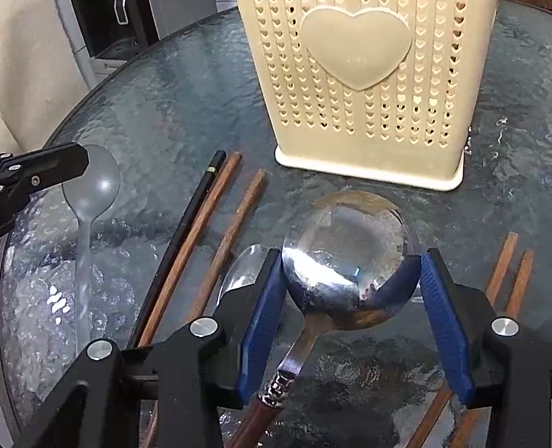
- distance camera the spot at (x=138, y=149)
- Roughly 31.7 centimetres.
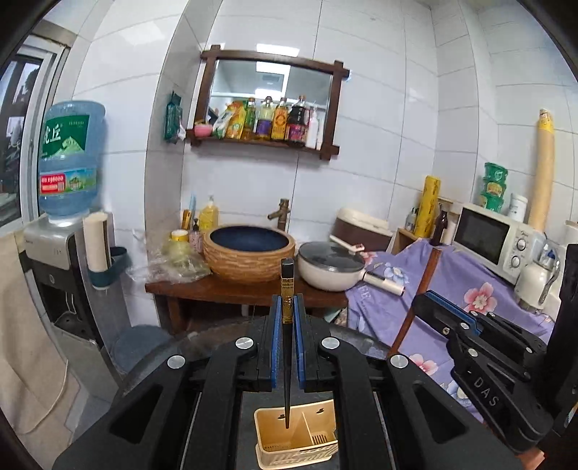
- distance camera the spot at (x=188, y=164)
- Roughly 101.2 centimetres.
